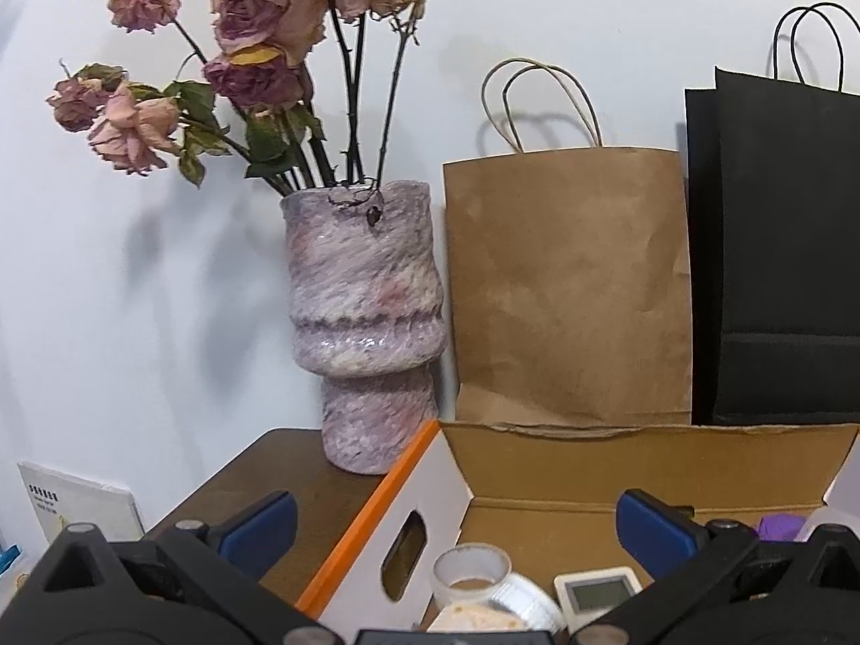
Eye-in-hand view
Give me the width of the purple vase located at (x=365, y=299), please. Use metres.
Roughly 0.122 m.

Where along the depth axis is the black paper bag located at (x=824, y=205), counting from the camera, in metres?
Roughly 0.287 m.

What's the distance from my viewpoint to the purple vase located at (x=365, y=299), in metres?
Roughly 0.363 m.

